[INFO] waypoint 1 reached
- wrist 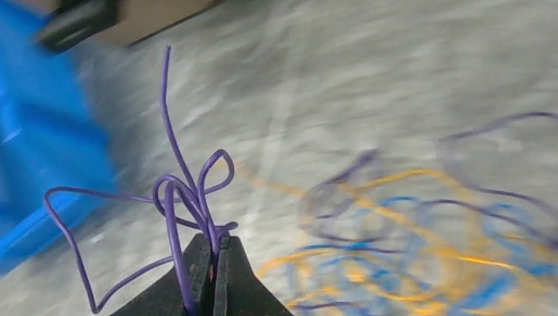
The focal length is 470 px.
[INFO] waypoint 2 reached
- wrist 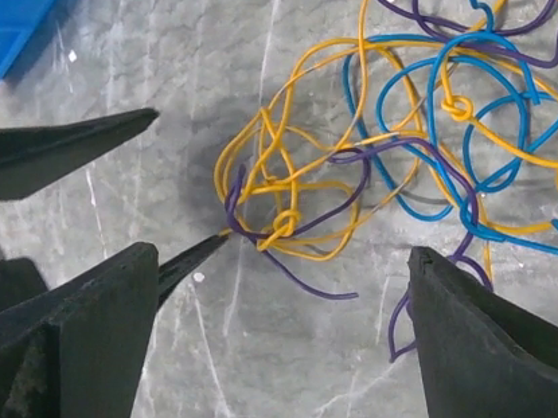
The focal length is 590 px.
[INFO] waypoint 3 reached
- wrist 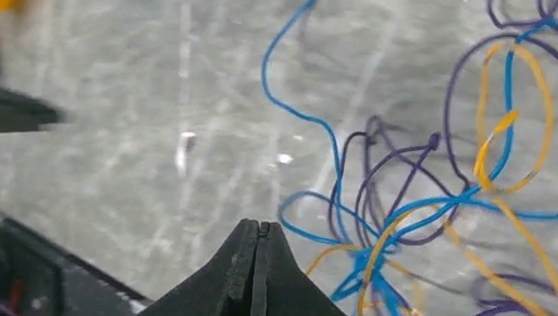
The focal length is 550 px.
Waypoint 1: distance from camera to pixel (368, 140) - 33.7 centimetres
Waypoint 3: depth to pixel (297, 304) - 8.5 centimetres
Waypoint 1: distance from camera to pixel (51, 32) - 25.6 centimetres
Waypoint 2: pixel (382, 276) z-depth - 22.9 centimetres
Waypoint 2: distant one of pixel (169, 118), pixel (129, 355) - pixel (169, 118)
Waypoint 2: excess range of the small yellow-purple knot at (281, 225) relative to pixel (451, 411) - 14.9 centimetres
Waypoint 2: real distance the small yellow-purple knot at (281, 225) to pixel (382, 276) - 5.1 centimetres
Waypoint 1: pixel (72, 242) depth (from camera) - 39.7 centimetres
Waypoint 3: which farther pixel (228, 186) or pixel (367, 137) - pixel (228, 186)
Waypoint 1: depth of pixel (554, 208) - 28.9 centimetres
